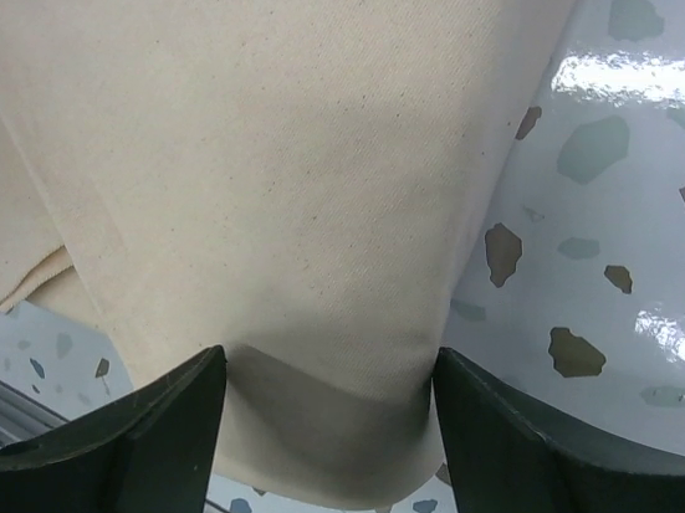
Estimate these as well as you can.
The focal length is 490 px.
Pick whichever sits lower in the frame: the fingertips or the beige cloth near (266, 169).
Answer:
In the frame, the fingertips appear lower than the beige cloth near (266, 169).
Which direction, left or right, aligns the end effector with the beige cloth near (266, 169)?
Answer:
Should be left.
